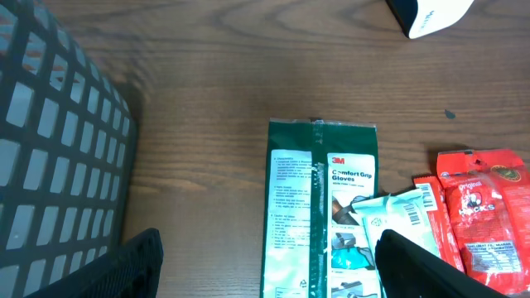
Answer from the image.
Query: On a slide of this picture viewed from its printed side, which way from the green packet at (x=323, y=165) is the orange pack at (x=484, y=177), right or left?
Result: right
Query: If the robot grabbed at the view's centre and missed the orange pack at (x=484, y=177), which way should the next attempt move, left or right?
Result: right
